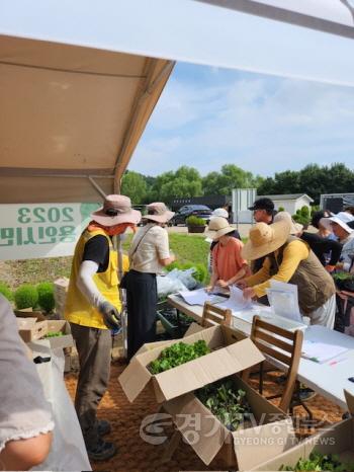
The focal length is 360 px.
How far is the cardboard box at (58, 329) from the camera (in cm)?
339.6
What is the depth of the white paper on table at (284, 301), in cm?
227.0
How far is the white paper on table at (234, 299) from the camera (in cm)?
285.2
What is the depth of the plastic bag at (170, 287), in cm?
396.5
